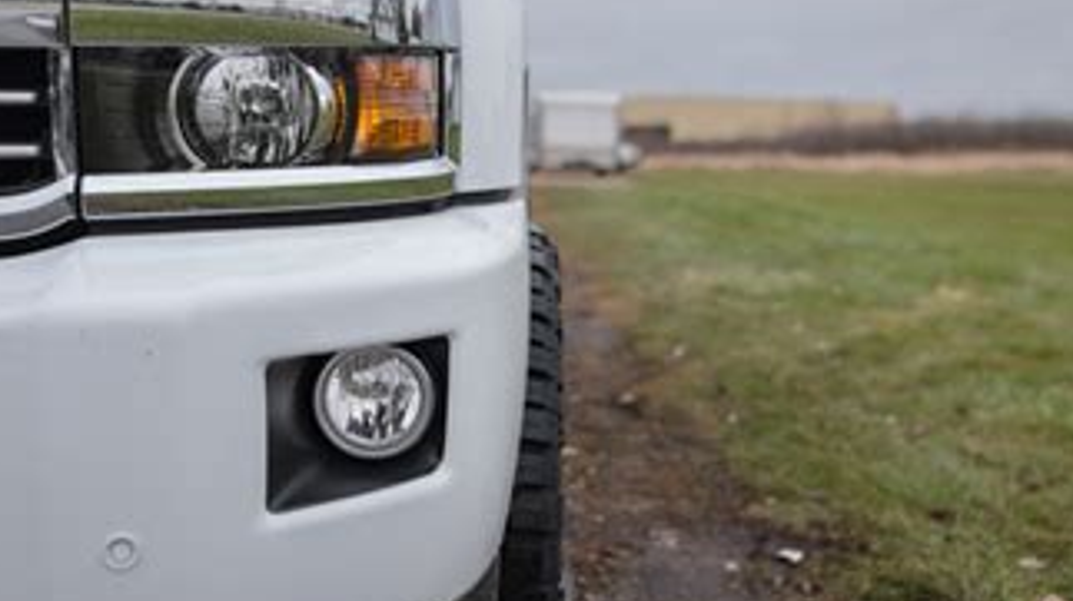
- Depth order question: does the fog light housing @ <373, 400> come after the black tire going away from the camera?
- Nope
- Is the separation between the amber turn signal lens @ <396, 107> and the camera under 2.2 m?
- Yep
- Does the clear headlight housing @ <257, 107> fall at a range of less than 3 m from the camera?
- Yep
